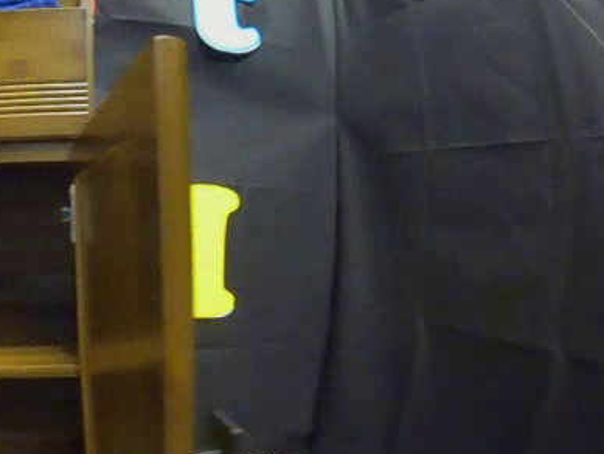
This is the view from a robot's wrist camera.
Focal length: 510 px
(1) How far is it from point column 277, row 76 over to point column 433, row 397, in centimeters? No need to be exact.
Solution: about 90 cm
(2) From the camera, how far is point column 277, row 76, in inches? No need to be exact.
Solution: about 47 in
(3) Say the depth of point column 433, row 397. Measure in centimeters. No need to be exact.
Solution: about 97 cm
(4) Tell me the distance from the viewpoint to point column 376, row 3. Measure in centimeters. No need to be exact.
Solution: about 119 cm
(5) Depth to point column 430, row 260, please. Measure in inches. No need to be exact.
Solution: about 41 in
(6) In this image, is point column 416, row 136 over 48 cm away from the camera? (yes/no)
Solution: yes
